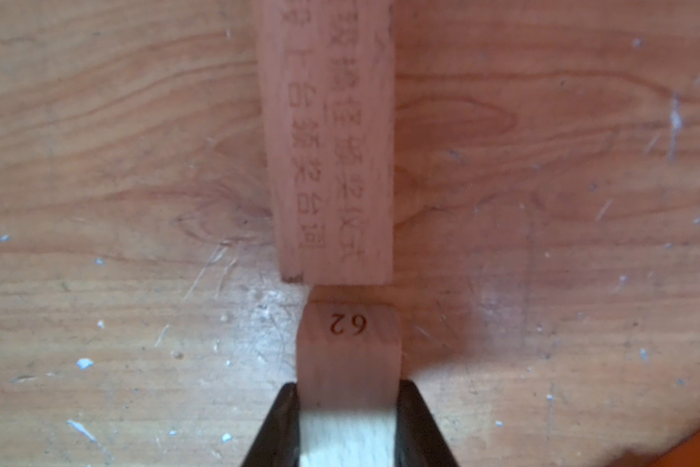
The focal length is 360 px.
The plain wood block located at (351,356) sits 2.2 cm from the gripper's fingertips.
